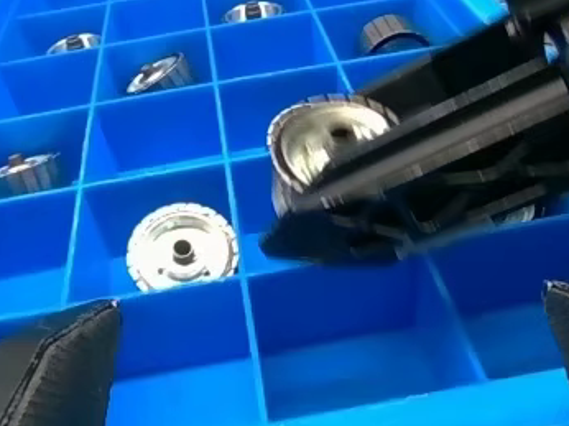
- What's the range from the camera to the point at (250, 94)?
- 250 millimetres
- is the camera less than 200 millimetres away from the point at (102, 135)
- No
- Estimate depth: the point at (550, 58).
- 128 millimetres
